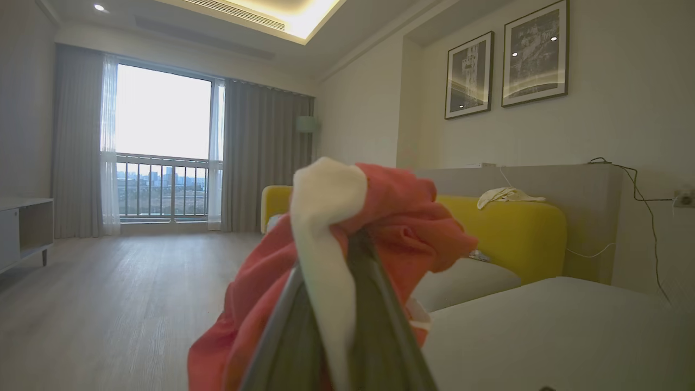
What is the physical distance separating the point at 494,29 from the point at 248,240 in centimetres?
303.6

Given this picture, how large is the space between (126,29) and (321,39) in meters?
2.081

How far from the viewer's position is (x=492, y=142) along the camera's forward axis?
2023 mm

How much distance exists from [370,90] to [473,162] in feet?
4.635

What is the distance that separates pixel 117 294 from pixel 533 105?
2855 mm

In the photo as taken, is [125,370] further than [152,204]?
No

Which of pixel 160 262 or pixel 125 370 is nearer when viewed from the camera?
pixel 125 370

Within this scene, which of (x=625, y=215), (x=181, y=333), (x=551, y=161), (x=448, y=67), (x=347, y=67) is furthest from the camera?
(x=347, y=67)

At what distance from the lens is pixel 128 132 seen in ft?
9.382

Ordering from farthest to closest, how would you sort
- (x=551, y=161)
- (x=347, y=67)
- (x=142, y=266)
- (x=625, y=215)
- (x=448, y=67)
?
1. (x=347, y=67)
2. (x=448, y=67)
3. (x=142, y=266)
4. (x=551, y=161)
5. (x=625, y=215)

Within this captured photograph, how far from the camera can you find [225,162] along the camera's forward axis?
11.080 ft

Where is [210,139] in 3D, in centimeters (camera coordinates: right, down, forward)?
(-169.6, -61.0, 335.5)

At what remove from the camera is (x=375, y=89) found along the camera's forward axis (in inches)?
113.79

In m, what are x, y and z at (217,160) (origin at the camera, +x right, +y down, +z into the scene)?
(-1.632, -0.353, 3.400)

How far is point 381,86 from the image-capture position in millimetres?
2797

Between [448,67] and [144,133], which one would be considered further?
[144,133]

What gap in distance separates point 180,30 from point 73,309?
2.878 m

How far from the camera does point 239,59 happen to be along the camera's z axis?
11.092ft

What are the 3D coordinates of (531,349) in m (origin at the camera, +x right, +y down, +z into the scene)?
(0.387, 0.335, 0.533)

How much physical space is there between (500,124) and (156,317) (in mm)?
2461

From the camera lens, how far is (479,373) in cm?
47.6

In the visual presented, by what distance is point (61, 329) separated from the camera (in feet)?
3.546

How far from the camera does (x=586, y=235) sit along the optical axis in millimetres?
1214
